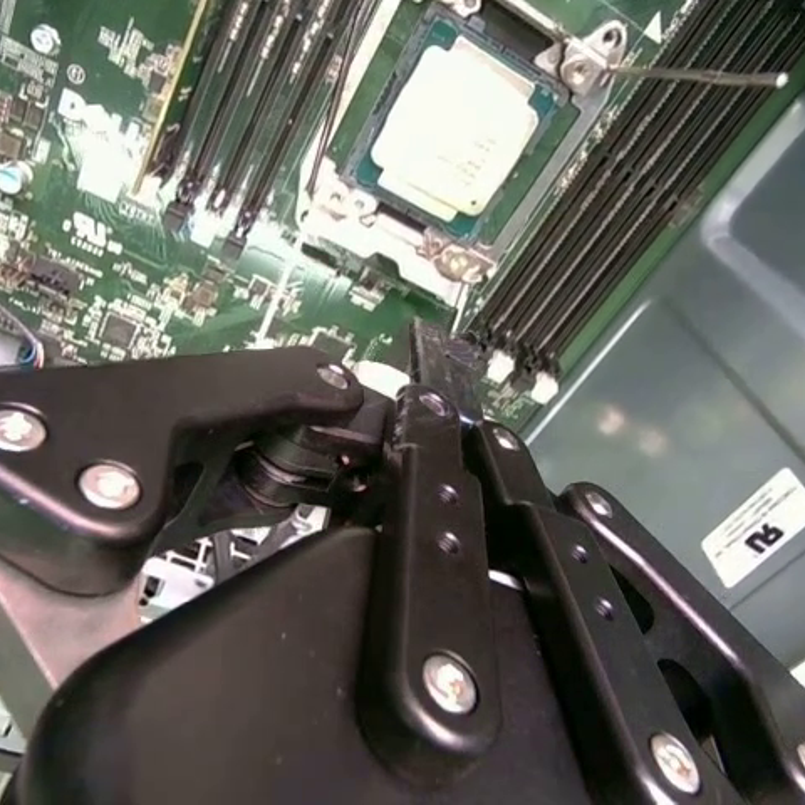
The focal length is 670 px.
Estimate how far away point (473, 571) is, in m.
0.082
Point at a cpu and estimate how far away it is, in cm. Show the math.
Position in the image: (458, 123)
Endpoints: (411, 204), (498, 61)
Apparent size = sqrt((498 - 411)^2 + (204 - 61)^2) = 167 px
Real size ≈ 4.9 cm
Distance = focal length * real size / apparent size = 670 * 4.9 / 167 = 19.7 cm
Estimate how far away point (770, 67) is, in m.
0.202
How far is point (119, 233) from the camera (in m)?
0.230
